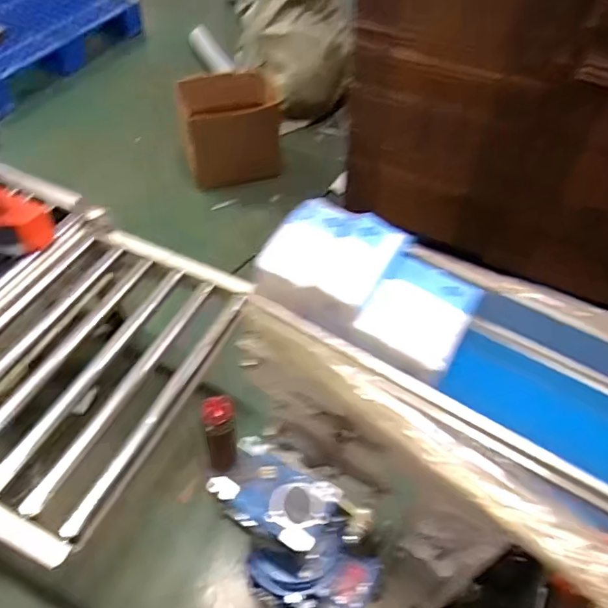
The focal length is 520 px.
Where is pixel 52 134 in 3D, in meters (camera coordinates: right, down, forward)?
(-1.171, -0.787, 2.400)

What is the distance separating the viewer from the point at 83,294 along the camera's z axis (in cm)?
104.5

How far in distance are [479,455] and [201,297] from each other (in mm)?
712

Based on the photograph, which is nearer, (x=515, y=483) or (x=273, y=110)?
(x=515, y=483)

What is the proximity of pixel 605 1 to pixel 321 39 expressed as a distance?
3.835 feet

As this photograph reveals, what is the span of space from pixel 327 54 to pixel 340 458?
1825mm

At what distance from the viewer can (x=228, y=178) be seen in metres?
1.906

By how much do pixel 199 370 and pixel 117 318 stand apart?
217 mm

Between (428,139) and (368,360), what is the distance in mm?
1093

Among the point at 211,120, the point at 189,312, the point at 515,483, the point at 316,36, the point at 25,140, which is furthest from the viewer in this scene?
the point at 25,140

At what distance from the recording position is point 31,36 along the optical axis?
2214 mm

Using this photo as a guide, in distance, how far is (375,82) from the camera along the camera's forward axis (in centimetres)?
137.4

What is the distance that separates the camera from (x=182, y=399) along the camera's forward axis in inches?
36.16

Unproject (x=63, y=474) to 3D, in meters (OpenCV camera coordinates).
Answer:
(-0.378, 0.269, 0.813)

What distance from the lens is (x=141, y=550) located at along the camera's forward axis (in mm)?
1156

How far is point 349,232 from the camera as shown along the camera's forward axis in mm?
559

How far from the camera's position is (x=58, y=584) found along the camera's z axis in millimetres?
1081

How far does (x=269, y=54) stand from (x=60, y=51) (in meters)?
0.979

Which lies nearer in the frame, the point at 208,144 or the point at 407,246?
the point at 407,246

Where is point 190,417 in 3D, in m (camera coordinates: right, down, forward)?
(-0.297, 0.296, 1.345)

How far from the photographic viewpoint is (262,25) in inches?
81.13

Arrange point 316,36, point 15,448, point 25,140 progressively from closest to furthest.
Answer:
point 15,448 → point 316,36 → point 25,140

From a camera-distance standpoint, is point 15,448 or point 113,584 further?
point 113,584
